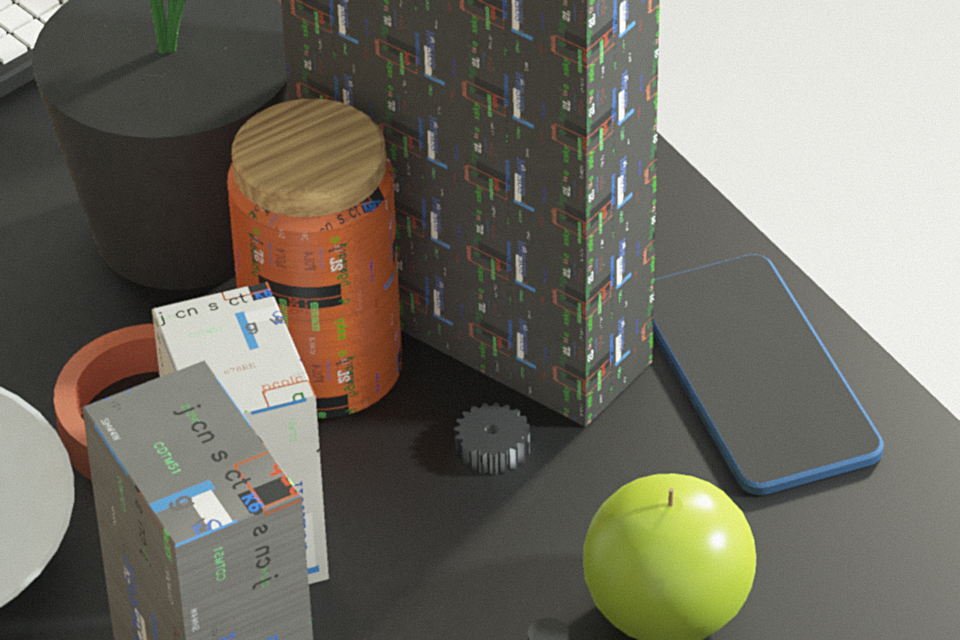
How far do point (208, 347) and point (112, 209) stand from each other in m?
0.196

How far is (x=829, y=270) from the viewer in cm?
295.7

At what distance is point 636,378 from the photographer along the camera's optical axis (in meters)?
1.757

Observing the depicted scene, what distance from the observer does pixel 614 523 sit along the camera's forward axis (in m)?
1.594

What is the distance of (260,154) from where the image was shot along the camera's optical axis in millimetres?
1656

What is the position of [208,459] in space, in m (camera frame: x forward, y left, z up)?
(1.483, 0.116, -0.060)

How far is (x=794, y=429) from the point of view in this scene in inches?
67.61

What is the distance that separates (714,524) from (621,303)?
0.524ft

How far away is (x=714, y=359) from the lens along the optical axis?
1.754 metres

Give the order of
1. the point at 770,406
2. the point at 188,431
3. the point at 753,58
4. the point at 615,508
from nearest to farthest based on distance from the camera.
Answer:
the point at 188,431, the point at 615,508, the point at 770,406, the point at 753,58

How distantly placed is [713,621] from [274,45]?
388mm

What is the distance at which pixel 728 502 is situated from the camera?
1.607m

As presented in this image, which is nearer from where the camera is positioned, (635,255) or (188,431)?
(188,431)

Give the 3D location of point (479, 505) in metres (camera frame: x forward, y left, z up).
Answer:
(1.695, 0.000, -0.091)

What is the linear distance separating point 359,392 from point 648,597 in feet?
0.721

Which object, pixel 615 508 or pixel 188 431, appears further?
pixel 615 508

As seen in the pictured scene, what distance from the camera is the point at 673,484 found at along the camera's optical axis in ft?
5.260

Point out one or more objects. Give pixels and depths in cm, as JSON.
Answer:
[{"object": "jar", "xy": [322, 243], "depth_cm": 165.1}, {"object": "gear", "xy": [492, 439], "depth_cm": 170.8}]
